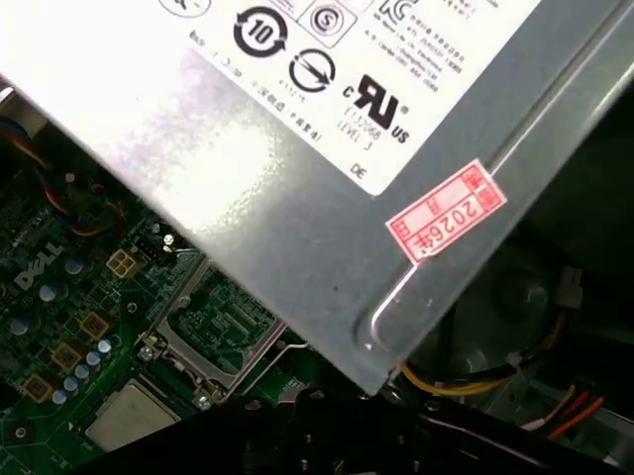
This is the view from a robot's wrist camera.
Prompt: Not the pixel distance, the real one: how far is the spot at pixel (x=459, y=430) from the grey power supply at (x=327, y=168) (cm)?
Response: 7.9

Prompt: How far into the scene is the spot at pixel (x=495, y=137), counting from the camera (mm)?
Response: 51

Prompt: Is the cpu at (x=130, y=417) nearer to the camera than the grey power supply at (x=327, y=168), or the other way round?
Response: grey power supply

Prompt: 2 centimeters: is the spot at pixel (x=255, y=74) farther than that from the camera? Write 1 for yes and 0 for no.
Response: 1

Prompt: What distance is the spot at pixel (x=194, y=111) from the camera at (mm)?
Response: 49

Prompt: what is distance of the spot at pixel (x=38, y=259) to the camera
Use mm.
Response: 184

